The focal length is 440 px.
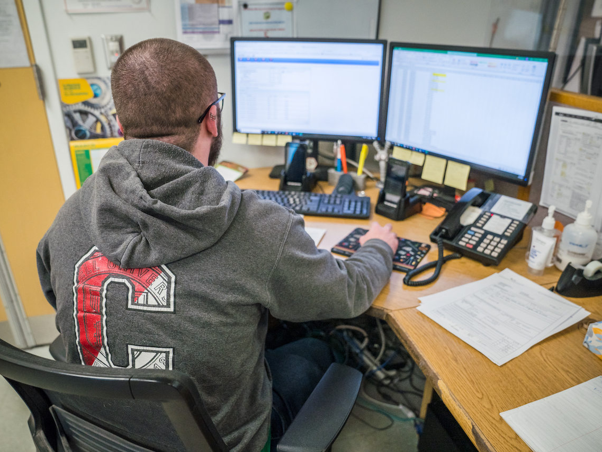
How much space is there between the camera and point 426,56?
1.42 metres

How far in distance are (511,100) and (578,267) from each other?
0.50 m

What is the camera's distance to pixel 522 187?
1.43m

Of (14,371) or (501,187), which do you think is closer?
(14,371)

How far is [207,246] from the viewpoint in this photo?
773 millimetres

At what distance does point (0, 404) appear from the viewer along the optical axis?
177 centimetres

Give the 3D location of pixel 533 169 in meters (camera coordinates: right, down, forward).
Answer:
(0.74, -0.18, 1.38)

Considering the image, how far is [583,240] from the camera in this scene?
1100mm

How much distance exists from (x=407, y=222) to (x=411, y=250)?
0.77 feet

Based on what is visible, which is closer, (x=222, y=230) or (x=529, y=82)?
(x=222, y=230)

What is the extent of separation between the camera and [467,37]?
1.71m

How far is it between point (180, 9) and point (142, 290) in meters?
1.28

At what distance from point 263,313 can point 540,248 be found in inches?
28.7

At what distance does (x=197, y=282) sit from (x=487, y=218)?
89 centimetres

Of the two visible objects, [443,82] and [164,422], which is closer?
[164,422]

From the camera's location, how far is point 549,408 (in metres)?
0.77

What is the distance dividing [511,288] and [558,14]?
0.93m

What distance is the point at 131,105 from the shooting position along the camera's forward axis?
0.87 meters

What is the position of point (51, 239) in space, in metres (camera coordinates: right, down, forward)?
(-0.52, 0.03, 0.91)

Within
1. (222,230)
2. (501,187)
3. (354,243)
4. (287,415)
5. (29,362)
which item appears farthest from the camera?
(501,187)

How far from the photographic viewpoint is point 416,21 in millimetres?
1724

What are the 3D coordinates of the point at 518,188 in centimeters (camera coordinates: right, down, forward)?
(74, -13, 148)

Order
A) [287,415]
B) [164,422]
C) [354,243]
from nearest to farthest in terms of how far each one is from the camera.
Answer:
1. [164,422]
2. [287,415]
3. [354,243]
